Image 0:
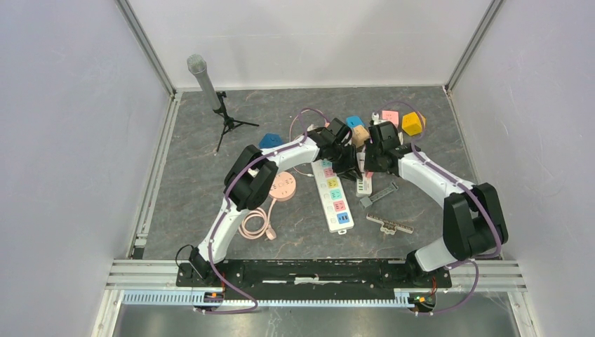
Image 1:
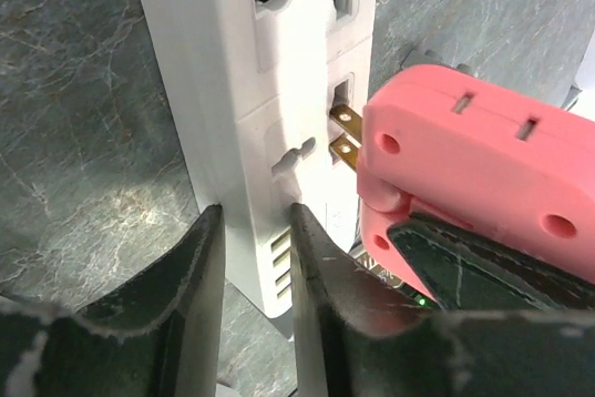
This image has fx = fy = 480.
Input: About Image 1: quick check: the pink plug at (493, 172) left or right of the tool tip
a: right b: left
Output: a
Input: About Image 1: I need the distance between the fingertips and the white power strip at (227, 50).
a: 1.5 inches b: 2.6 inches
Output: b
